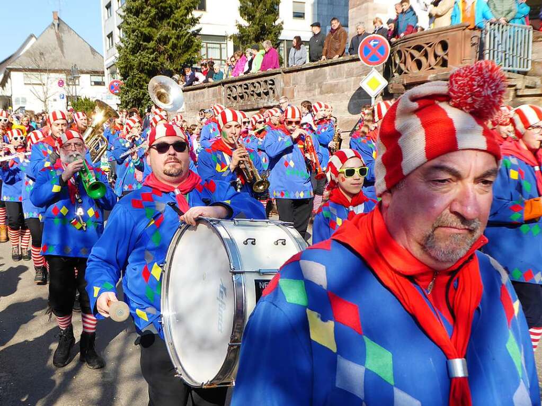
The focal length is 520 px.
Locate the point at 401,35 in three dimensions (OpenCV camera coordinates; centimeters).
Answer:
(270, -346, 1080)

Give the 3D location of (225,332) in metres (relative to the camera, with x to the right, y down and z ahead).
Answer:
(-0.19, 0.55, 2.23)

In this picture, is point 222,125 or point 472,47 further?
point 472,47

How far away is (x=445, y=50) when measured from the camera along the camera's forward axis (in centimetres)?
976

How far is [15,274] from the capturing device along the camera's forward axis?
7340 mm

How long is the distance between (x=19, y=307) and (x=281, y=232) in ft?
15.1

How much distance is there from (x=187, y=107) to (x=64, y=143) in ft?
55.6

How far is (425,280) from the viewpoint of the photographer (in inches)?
51.4

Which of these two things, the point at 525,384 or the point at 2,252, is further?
the point at 2,252

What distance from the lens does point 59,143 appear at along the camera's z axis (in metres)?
4.77

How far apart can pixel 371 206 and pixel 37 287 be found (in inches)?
184

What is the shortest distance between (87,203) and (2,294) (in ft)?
8.97

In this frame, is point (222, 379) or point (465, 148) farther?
point (222, 379)

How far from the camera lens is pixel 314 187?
10.4 metres

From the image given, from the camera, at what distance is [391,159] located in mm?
1367

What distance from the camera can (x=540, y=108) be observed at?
394 cm

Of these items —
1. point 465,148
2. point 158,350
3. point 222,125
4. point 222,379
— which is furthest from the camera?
point 222,125

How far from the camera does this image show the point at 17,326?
5.40m

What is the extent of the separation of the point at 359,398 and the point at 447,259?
0.40 m

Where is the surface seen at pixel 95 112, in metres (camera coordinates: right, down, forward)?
(-2.92, -1.50, 8.69)

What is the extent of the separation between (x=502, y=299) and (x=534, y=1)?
1755 centimetres

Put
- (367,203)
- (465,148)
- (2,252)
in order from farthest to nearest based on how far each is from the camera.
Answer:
1. (2,252)
2. (367,203)
3. (465,148)

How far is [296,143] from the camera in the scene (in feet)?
24.9
